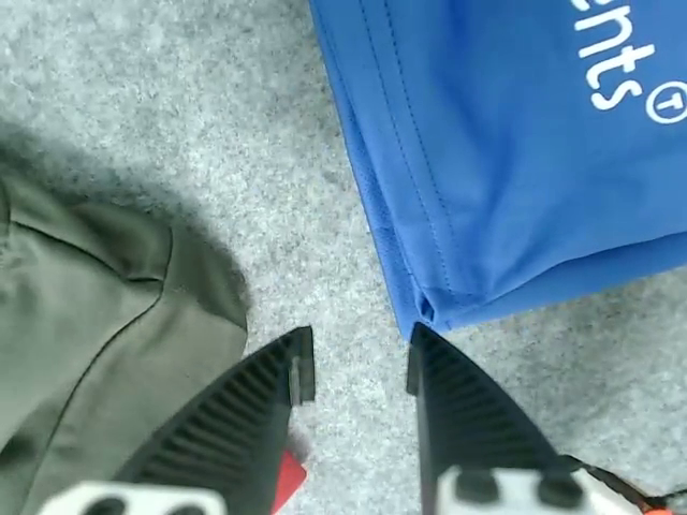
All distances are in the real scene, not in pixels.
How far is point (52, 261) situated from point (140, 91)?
5.9 centimetres

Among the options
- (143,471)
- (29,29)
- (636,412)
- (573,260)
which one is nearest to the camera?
(143,471)

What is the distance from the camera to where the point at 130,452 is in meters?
0.165

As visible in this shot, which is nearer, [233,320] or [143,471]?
[143,471]

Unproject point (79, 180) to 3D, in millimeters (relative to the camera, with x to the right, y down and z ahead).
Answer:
(-90, -27, 167)

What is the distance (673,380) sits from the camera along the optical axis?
22.1 centimetres

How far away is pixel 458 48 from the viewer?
147 millimetres

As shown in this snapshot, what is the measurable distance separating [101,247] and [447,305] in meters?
0.115

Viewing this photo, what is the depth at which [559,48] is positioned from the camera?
0.489ft

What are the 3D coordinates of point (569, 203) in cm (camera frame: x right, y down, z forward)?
(7.6, -1.9, 16.3)

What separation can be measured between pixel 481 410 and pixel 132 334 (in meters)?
0.109

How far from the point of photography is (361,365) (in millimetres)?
207

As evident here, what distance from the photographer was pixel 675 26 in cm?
14.8

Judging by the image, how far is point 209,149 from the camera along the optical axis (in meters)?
0.165

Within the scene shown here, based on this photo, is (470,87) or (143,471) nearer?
(143,471)

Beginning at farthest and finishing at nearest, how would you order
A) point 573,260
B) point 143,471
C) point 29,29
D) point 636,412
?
point 636,412, point 573,260, point 29,29, point 143,471

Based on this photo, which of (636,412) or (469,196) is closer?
(469,196)

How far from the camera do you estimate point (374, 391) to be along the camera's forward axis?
213mm

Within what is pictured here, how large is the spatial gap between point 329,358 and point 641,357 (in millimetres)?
138

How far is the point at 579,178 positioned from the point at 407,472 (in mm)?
155

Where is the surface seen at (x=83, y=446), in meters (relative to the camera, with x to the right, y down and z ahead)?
(-0.085, 0.062, 0.160)

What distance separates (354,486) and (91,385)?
0.137 m

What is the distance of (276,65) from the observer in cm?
15.5
